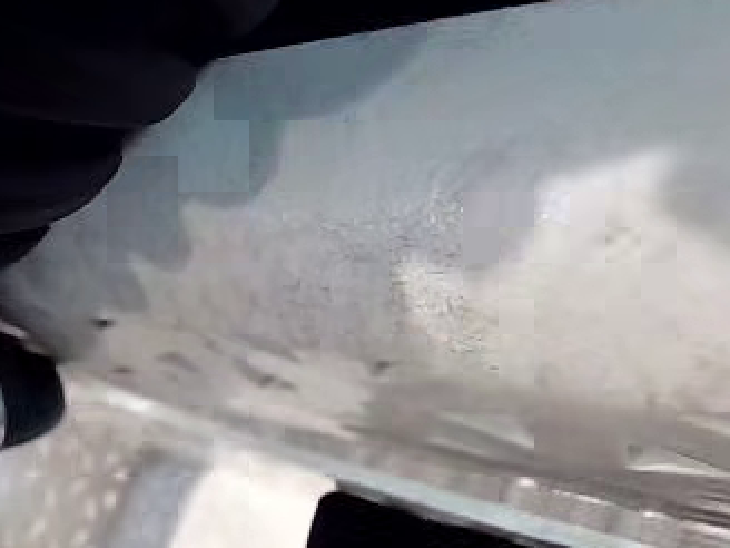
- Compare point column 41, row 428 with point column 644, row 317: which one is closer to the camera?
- point column 644, row 317
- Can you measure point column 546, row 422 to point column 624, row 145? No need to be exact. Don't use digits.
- three centimetres
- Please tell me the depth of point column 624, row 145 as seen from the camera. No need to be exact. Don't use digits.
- five centimetres
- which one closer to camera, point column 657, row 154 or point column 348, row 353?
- point column 657, row 154
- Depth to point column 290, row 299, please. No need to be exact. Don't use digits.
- seven centimetres
